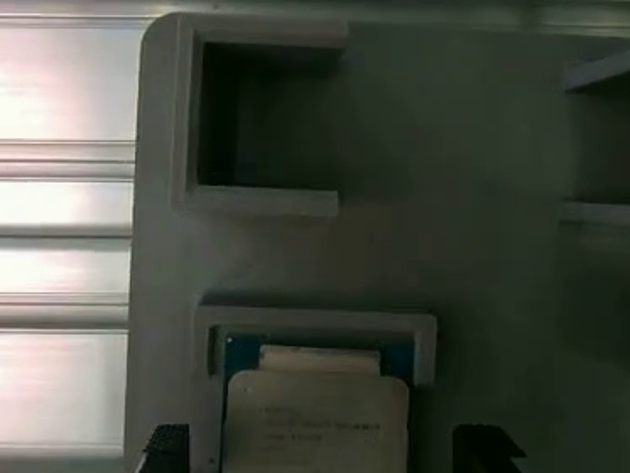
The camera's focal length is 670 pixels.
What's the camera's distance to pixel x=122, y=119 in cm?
16.8 cm
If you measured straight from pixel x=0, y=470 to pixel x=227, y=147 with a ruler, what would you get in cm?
10.5 cm
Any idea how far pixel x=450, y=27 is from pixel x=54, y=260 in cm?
12.0 cm
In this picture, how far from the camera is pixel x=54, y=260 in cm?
17.2 cm
